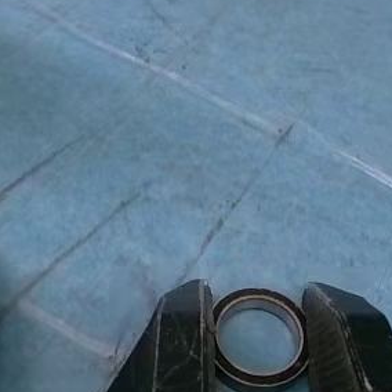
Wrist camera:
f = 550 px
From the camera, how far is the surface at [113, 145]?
5.3 inches
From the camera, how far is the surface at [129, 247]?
4.5 inches
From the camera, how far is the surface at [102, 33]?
6.4 inches
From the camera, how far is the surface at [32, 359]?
3.8 inches
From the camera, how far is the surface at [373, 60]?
6.3 inches
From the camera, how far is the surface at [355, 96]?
5.9 inches
